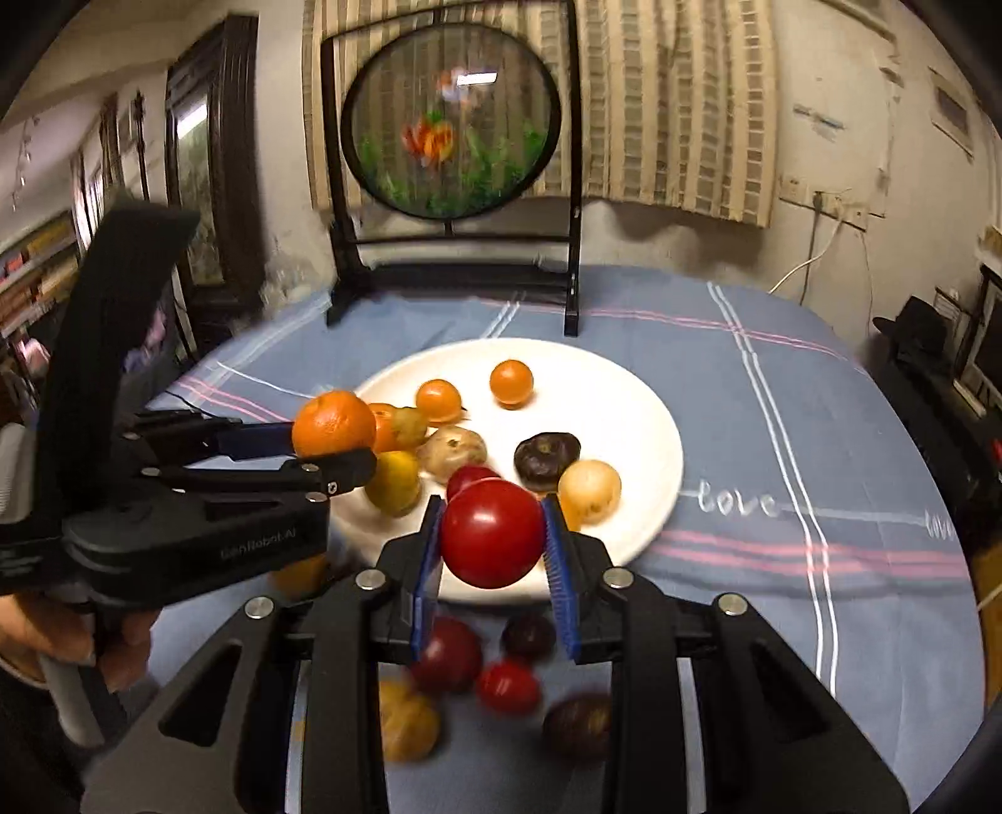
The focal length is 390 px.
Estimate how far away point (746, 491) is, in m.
0.236
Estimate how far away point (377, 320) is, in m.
0.497
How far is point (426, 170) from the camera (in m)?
0.436
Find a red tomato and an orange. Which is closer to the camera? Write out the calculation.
Red tomato: pixel (492, 533), depth ≈ 9.9 cm
Orange: pixel (334, 431), depth ≈ 16.8 cm
Compare the depths: 9.9 < 16.8
Closer: red tomato
